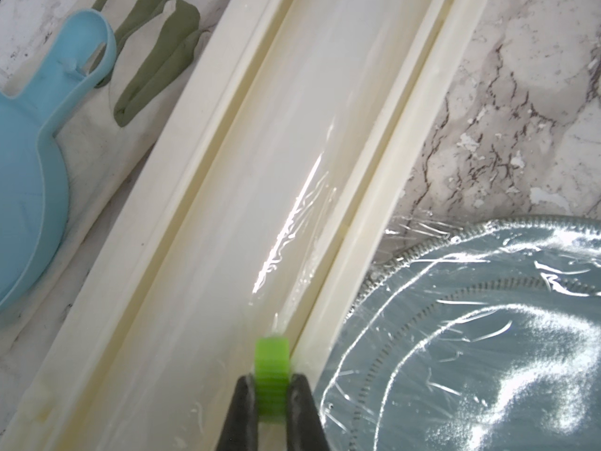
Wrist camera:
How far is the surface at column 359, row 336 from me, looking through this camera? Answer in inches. 6.9 inches.
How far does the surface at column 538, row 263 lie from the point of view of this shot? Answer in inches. 6.9 inches.
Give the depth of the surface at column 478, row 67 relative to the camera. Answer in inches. 7.6 inches.
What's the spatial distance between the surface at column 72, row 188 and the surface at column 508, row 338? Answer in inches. 10.5 inches.
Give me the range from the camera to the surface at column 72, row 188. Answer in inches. 7.7 inches.
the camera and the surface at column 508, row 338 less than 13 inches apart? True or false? True.
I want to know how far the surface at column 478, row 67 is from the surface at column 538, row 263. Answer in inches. 4.2 inches.
